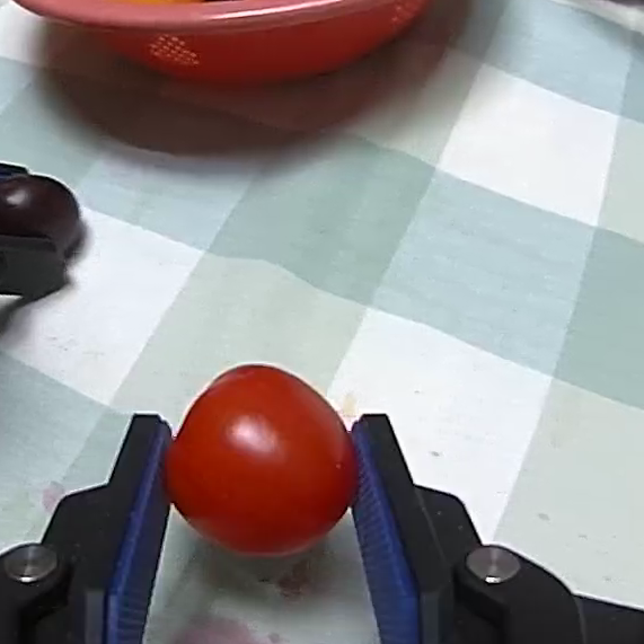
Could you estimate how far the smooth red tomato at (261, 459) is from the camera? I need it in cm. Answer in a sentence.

The smooth red tomato at (261, 459) appears at a camera distance of 10.4 centimeters.

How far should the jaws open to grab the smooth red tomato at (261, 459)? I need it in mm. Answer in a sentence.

A grasp on the smooth red tomato at (261, 459) requires a jaw opening of about 31 millimeters.

